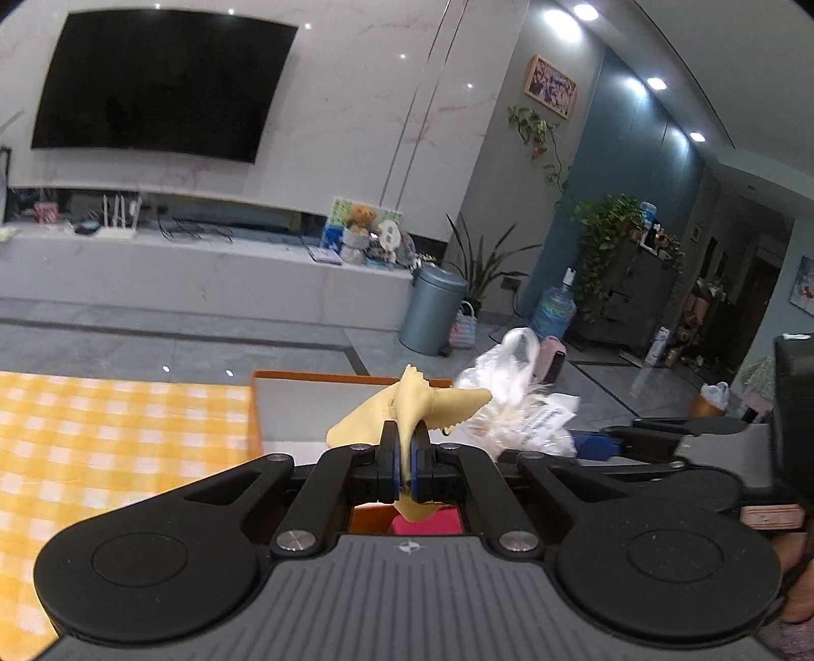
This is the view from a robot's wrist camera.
In this picture, the yellow checked cloth @ <148, 448> is positioned, with respect to the grey bin @ <439, 290>, to the left.
Considering only the image's vertical axis, the way the grey bin @ <439, 290> lies from the yellow checked cloth @ <148, 448> is up.
toward the grey bin @ <439, 290>, the camera-relative depth direction for the yellow checked cloth @ <148, 448>: farther
